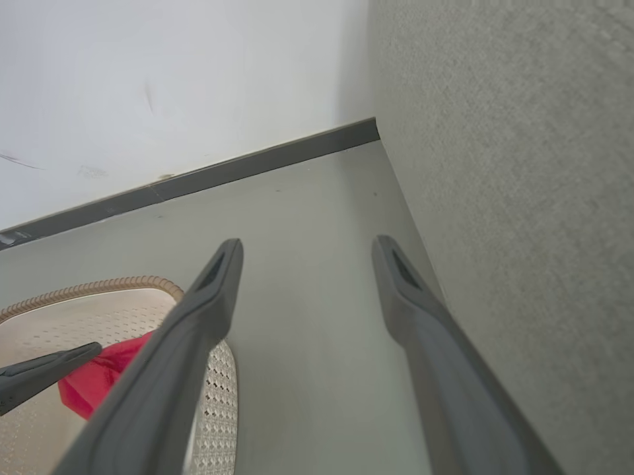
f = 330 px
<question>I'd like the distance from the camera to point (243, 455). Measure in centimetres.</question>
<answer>about 33.9 centimetres</answer>
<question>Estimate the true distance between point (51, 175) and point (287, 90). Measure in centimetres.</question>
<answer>about 39.8 centimetres</answer>
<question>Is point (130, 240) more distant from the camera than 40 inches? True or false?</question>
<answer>false</answer>
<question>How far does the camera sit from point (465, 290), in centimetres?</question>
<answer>about 20.8 centimetres</answer>
